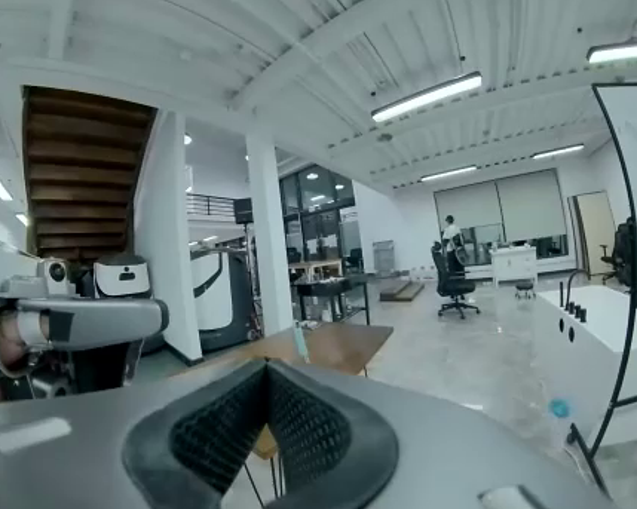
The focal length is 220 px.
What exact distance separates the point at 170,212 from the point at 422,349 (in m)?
3.044

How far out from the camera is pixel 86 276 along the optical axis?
6.039ft

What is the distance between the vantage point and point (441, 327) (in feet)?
10.104

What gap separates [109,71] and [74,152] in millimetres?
970

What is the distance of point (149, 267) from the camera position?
2.137m

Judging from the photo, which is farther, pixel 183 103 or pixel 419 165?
pixel 419 165

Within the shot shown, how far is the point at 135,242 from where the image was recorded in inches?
98.88

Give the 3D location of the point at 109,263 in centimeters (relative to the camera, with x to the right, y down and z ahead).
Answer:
(-199.1, 10.7, 157.9)

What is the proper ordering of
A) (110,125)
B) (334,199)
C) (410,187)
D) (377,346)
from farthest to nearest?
(334,199)
(410,187)
(110,125)
(377,346)

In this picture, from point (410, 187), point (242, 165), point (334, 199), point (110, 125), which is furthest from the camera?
point (242, 165)

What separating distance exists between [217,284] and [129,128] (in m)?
1.870

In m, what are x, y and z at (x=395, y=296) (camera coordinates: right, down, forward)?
(1.701, 0.903, 4.932)

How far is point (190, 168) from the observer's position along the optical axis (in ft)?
23.538

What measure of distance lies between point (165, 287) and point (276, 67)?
7.488 feet

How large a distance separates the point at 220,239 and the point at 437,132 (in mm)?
7306

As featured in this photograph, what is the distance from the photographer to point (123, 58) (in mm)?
937

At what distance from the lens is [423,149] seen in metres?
3.927

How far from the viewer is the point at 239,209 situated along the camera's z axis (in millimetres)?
2893

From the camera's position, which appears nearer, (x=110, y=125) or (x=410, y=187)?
(x=110, y=125)

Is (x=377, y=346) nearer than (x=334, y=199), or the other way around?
(x=377, y=346)

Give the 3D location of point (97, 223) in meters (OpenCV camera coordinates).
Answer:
(-2.813, -0.393, 2.006)

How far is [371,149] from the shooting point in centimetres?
375.2

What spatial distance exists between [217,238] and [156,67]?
22.870 feet
